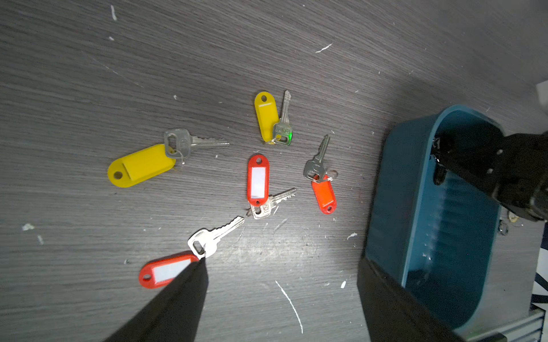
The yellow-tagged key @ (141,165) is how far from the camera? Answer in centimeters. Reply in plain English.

Around 15.6 centimeters.

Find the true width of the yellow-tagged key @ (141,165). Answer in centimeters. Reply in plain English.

It's about 2.2 centimeters across.

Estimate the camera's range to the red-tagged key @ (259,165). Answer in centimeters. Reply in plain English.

It's roughly 19.4 centimeters from the lens.

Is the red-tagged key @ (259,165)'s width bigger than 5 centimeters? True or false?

false

